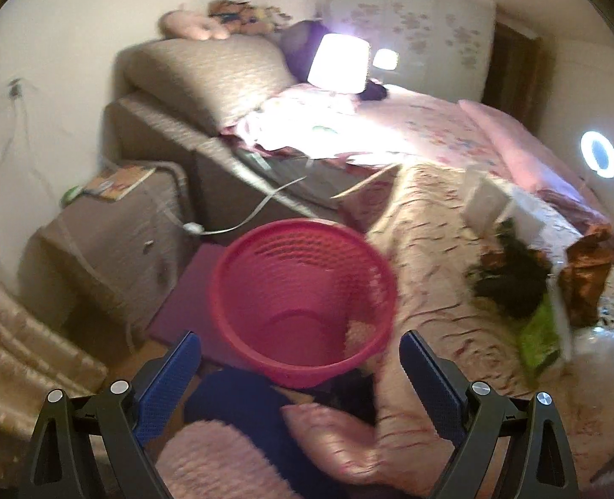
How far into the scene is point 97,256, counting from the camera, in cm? 51.0
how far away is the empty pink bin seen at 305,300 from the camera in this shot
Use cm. 43.1
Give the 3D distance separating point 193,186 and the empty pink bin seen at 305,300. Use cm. 63.0
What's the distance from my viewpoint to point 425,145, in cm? 85.5
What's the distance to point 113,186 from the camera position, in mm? 659
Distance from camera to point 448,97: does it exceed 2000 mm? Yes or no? yes
